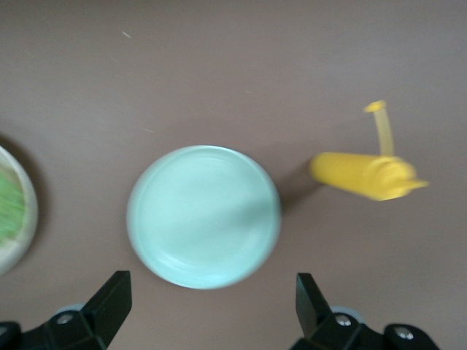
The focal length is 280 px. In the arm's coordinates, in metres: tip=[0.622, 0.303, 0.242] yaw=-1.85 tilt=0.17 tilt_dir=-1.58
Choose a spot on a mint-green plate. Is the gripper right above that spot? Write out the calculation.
Mint-green plate: at (203, 215)
Spot straight below the gripper: (199, 207)
Error right in the picture: about 0.005 m
Error up in the picture: about -0.012 m
Picture right, in the arm's axes = (cos(yaw), sin(yaw)) = (cos(-1.85), sin(-1.85)) = (-0.276, -0.961)
Picture up, in the arm's axes = (-sin(yaw), cos(yaw)) = (0.961, -0.276)
Move = error right * picture right + error up * picture up = 0.005 * (-0.276, -0.961) + (-0.012) * (0.961, -0.276) = (-0.013, -0.001) m
Goal = tip + move = (0.622, 0.303) + (-0.013, -0.001) = (0.609, 0.302) m
Length of the move = sqrt((-0.013)^2 + (-0.001)^2) = 0.013 m
Lined up (within 0.02 m)? 0.013 < 0.02, so yes
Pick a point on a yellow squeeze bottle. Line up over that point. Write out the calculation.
Yellow squeeze bottle: at (380, 178)
Spot straight below the gripper: (199, 207)
Error right in the picture: about 0.178 m
Error up in the picture: about 0.047 m
Picture right, in the arm's axes = (cos(yaw), sin(yaw)) = (cos(-1.85), sin(-1.85)) = (-0.276, -0.961)
Picture up, in the arm's axes = (-sin(yaw), cos(yaw)) = (0.961, -0.276)
Move = error right * picture right + error up * picture up = 0.178 * (-0.276, -0.961) + 0.047 * (0.961, -0.276) = (-0.004, -0.184) m
Goal = tip + move = (0.622, 0.303) + (-0.004, -0.184) = (0.618, 0.119) m
Length of the move = sqrt((-0.004)^2 + (-0.184)^2) = 0.184 m
Lined up to begin with (within 0.02 m)? 0.184 >= 0.02, so no
